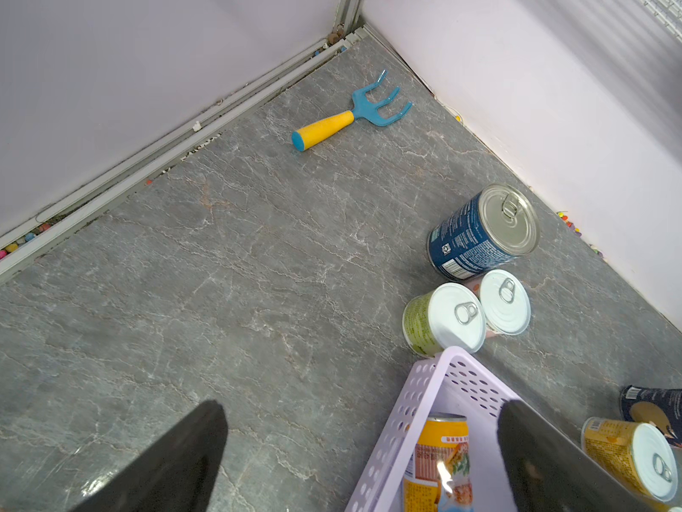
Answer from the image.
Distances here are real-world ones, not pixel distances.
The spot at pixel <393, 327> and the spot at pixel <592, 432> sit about thirty-one centimetres from each other.
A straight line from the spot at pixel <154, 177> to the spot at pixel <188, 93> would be twelve centimetres long.
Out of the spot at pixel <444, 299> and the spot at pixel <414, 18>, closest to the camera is the spot at pixel <444, 299>.
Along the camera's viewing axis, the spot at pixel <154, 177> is thirty-five centimetres out.
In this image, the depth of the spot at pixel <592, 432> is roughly thirty-seven centimetres.
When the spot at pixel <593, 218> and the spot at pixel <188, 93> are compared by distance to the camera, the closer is the spot at pixel <188, 93>.
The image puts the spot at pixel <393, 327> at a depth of thirty-six centimetres.
